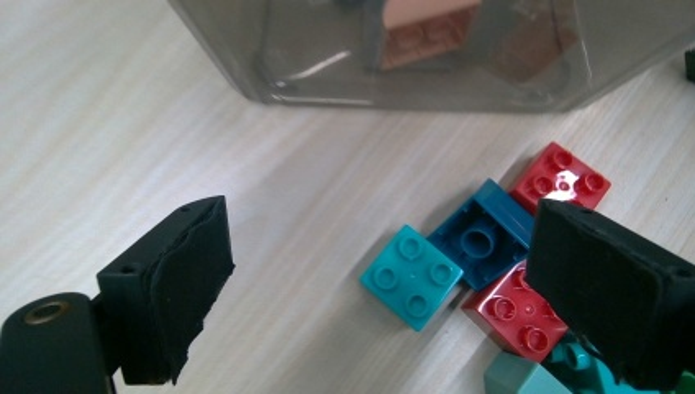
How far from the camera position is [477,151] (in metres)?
0.182

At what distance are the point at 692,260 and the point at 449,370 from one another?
0.127 meters

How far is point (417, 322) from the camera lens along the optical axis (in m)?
0.141

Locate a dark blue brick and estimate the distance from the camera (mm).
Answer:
[482, 235], 155 mm

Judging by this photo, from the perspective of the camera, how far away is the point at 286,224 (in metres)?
0.172

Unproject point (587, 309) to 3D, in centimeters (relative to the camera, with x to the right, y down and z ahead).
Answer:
(5.1, 2.4, 7.5)

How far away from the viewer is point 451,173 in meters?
0.179

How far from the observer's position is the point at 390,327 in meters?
0.159

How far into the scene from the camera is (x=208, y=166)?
18.0cm

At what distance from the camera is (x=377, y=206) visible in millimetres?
174

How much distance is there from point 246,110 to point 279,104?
1.8cm

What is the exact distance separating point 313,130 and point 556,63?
112mm

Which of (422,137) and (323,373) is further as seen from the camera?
(422,137)

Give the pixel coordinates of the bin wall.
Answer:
(328, 50)

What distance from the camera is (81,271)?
16.6cm

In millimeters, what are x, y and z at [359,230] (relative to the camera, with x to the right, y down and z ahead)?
(6, 16, 171)

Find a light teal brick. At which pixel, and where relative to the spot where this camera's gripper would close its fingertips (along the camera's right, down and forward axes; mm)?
[410, 276], offset (16, 25, 33)

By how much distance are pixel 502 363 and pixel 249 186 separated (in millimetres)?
138

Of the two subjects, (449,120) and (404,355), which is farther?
(449,120)

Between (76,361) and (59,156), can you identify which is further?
(59,156)
